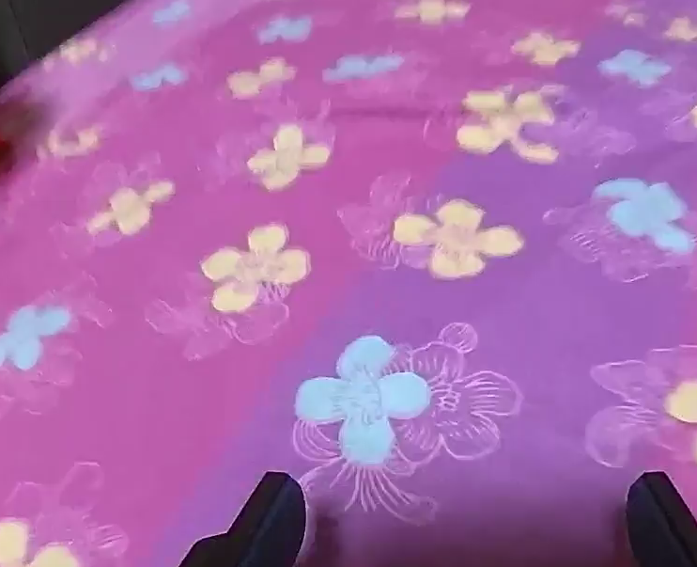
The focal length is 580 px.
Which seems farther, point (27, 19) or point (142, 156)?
point (27, 19)

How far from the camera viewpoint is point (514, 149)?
0.226 metres

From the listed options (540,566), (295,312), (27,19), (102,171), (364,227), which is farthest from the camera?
(27,19)

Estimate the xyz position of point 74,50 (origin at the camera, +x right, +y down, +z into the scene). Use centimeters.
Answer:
(-22.3, -18.3, 39.4)

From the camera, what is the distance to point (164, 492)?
0.513ft

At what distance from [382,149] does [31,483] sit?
0.186 meters

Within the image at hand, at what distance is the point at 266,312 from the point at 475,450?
0.272 ft

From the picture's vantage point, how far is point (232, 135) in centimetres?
26.3

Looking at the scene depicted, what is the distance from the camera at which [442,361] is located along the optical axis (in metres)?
0.168

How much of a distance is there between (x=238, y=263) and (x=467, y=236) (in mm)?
83

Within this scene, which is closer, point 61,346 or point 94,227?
point 61,346

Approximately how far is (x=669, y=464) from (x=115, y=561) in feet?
0.525

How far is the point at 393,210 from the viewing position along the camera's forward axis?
0.699 feet

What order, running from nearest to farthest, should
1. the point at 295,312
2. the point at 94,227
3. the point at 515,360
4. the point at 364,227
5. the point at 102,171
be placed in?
the point at 515,360 → the point at 295,312 → the point at 364,227 → the point at 94,227 → the point at 102,171

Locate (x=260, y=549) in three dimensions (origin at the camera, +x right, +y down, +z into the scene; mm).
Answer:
(-16, 44, 90)

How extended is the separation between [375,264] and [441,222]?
3.0cm

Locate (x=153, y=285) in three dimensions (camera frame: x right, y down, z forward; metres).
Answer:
(-0.074, 0.000, 0.210)

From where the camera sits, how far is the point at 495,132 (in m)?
0.235

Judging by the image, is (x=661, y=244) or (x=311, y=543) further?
(x=661, y=244)

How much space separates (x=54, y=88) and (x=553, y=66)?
12.73 inches

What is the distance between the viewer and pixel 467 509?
0.138 meters

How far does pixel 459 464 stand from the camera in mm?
147

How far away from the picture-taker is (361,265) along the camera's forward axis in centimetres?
19.7
